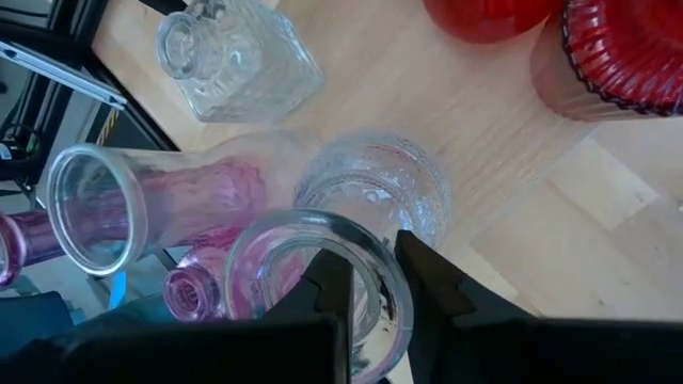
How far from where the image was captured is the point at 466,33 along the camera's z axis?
0.168 m

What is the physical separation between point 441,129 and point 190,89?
0.142m

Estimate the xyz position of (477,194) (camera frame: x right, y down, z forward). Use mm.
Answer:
(80, 1, 206)

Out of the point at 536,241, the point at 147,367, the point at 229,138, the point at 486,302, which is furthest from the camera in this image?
the point at 536,241

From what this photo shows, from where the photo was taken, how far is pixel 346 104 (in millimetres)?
230

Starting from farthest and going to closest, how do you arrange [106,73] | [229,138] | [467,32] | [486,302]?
1. [106,73]
2. [229,138]
3. [467,32]
4. [486,302]

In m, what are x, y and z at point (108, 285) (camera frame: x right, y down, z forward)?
(-1.254, 0.496, 1.864)

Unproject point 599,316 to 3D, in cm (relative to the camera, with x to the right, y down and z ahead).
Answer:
(23.5, 11.2, 31.6)

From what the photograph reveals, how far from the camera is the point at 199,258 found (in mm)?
198

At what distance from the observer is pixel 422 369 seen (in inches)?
2.89

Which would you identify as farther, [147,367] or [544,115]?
[544,115]

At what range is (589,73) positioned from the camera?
9.8 cm

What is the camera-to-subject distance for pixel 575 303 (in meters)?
0.322

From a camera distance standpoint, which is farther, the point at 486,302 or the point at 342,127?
the point at 342,127

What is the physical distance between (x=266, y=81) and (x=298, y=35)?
6.4cm

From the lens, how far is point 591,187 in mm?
304

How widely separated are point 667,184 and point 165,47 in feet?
1.231

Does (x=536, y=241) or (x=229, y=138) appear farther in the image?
(x=536, y=241)

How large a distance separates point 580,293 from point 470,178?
0.210 meters

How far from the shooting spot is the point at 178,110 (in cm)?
47.8

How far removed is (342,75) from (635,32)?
16.2cm

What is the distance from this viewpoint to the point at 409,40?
0.207m

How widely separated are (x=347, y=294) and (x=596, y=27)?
0.318 ft
